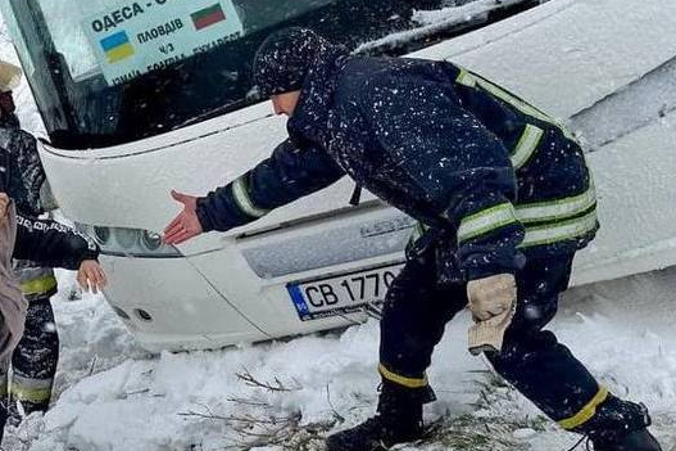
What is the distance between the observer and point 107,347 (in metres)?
4.81

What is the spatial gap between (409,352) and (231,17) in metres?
1.38

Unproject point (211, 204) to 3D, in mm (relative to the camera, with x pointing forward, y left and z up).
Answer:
(2957, 422, 68)

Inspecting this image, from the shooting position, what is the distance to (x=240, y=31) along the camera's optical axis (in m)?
3.30

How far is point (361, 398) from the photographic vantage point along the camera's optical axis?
354cm

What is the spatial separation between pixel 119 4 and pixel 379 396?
1796 mm

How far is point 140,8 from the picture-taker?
3.41m

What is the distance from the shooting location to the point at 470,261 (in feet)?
7.41

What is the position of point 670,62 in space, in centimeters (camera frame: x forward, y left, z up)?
(300, -106, 52)

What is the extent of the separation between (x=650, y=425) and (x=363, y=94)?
150cm

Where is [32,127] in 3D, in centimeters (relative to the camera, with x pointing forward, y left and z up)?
(709, 247, 79)

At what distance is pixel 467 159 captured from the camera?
2304mm

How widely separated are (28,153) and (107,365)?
1.27 m

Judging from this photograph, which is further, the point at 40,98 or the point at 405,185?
the point at 40,98

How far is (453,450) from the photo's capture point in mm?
2930

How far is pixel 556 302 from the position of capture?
2720mm

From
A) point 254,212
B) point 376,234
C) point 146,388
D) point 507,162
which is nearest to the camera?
point 507,162

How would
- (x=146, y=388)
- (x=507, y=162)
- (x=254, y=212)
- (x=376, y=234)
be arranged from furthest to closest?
(x=146, y=388) > (x=376, y=234) > (x=254, y=212) > (x=507, y=162)

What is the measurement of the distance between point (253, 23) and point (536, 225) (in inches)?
52.2

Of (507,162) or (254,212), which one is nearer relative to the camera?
(507,162)

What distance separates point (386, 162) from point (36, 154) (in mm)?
2215

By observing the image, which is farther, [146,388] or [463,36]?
[146,388]

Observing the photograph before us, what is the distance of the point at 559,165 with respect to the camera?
260 cm
